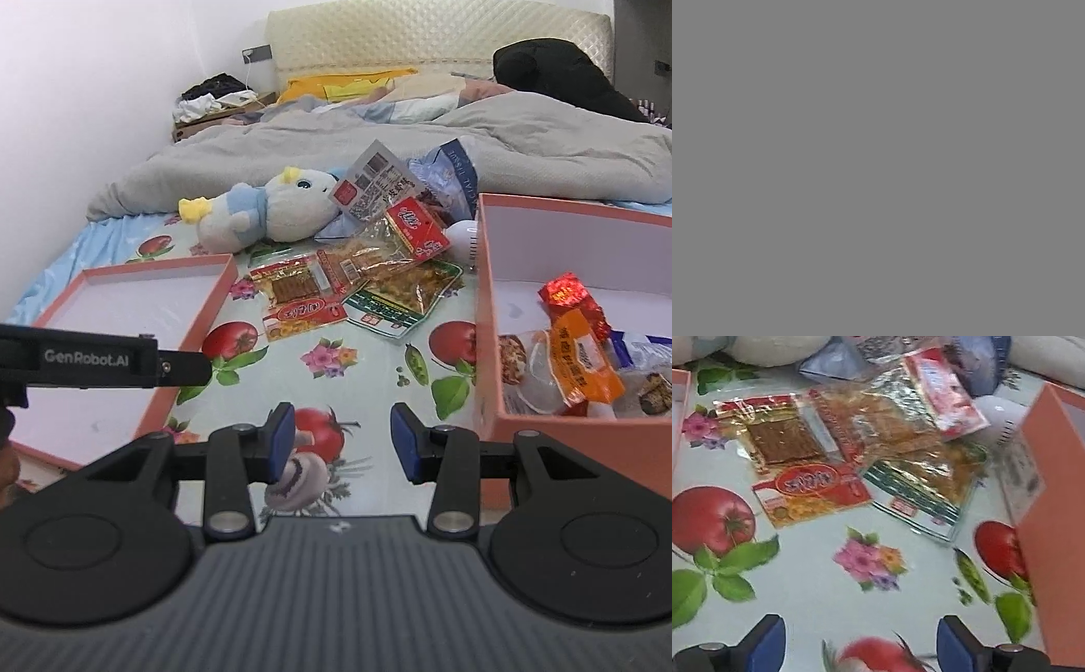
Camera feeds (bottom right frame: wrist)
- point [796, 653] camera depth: 10.9 inches.
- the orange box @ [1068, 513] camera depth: 14.1 inches.
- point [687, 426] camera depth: 15.0 inches.
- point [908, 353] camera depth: 19.3 inches.
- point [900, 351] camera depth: 19.2 inches.
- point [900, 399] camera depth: 18.2 inches.
